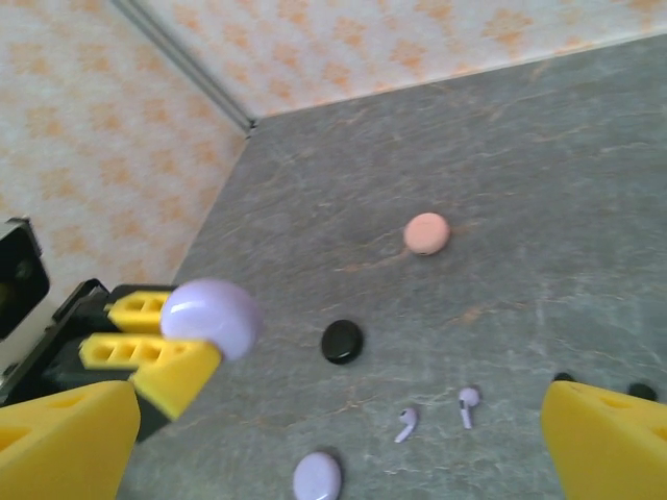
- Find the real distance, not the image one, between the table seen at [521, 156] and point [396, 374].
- Approximately 27.3 centimetres.
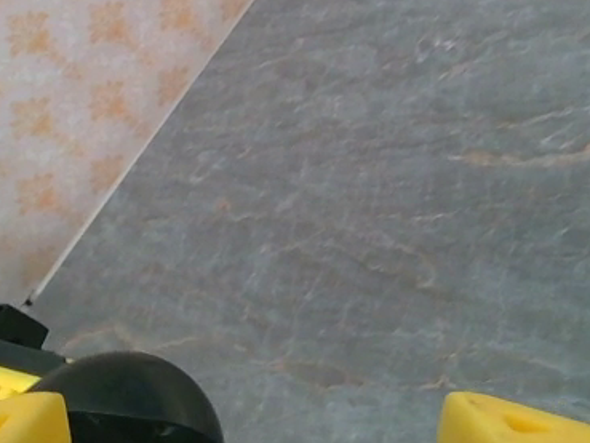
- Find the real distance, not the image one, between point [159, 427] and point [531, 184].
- Approximately 37.1 centimetres.
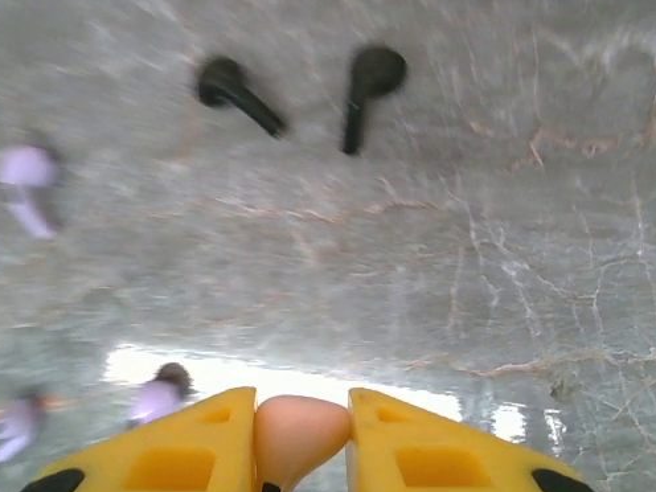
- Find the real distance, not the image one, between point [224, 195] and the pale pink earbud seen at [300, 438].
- Approximately 9.7 centimetres.
